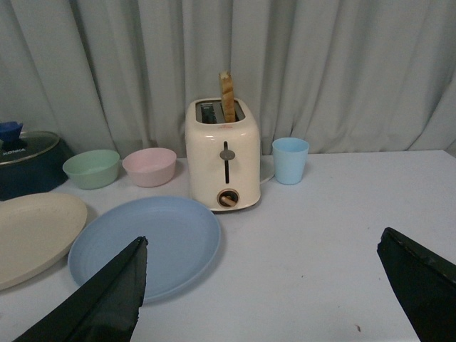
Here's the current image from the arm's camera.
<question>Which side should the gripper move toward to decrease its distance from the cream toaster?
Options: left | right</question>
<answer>left</answer>
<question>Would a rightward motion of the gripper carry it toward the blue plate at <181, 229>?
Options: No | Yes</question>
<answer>No</answer>
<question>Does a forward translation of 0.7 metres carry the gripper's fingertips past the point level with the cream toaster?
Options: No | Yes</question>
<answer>Yes</answer>
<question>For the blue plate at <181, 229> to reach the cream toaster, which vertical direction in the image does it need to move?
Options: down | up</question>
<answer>up</answer>
